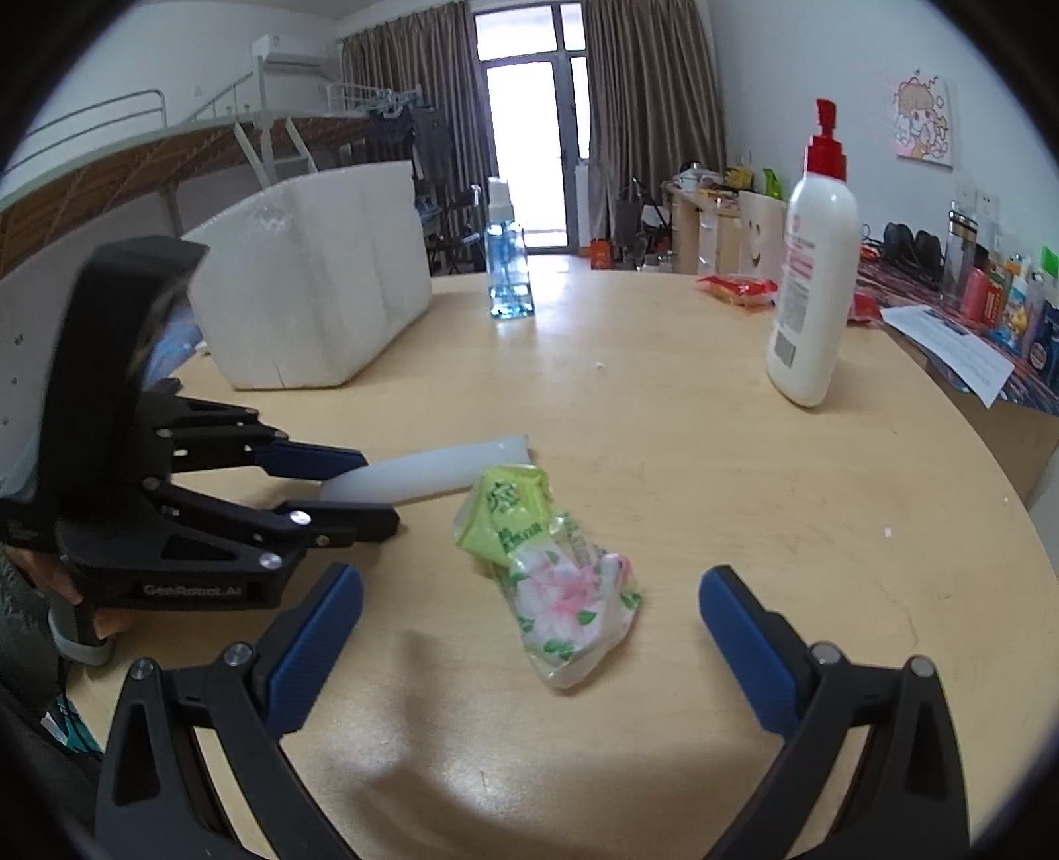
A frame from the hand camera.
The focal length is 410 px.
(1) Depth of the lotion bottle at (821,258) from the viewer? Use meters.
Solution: About 0.159 meters
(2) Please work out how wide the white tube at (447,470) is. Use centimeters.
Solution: About 2.2 centimeters
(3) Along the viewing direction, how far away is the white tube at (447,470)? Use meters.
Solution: About 0.188 meters
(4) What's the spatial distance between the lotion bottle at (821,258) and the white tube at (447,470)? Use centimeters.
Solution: About 22.9 centimeters
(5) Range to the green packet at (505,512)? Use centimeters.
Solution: About 12.8 centimeters
